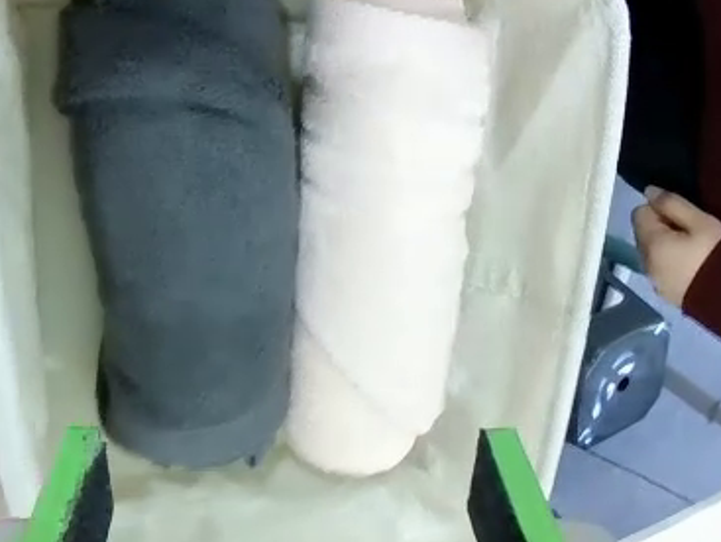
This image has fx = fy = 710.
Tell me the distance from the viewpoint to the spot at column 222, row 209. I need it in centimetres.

23.1 centimetres.

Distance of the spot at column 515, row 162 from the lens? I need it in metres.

0.305 metres.

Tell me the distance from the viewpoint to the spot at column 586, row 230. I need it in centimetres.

28.0 centimetres.

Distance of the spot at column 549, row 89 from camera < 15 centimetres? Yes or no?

No.

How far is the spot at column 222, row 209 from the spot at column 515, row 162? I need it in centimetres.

13.8 centimetres.

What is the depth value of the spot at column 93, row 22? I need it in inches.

7.8 inches.

